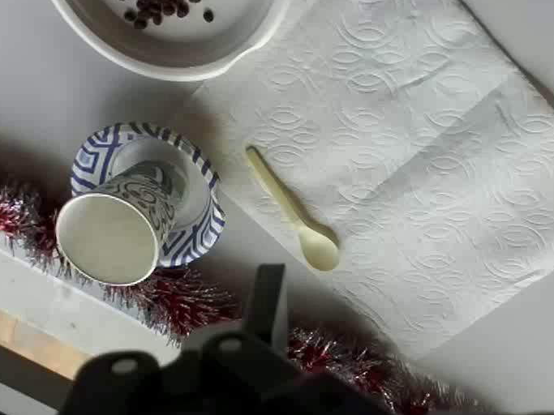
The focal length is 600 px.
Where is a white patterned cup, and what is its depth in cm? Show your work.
Location: (114, 224)
Edges: (90, 278), (140, 162)
Span in pixels = √((140 − 90)² + (278 − 162)²) = 126 px
Real span ≈ 11.1 cm
Distance = focal length × real span / span in pixels = 600 × 11.1 / 126 = 52.9 cm
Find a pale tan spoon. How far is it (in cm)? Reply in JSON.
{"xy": [316, 236], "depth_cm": 58.9}
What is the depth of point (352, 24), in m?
0.497
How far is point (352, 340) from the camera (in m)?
0.646
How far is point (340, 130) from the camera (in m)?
0.539
